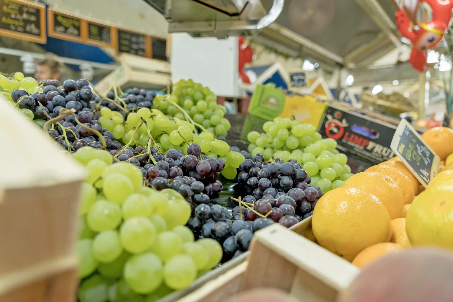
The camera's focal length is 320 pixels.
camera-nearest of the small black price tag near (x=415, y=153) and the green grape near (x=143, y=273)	The green grape
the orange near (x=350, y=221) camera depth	25.6 centimeters
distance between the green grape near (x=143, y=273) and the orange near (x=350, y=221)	16.0 centimeters
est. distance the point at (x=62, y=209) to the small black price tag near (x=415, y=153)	43.5 centimeters
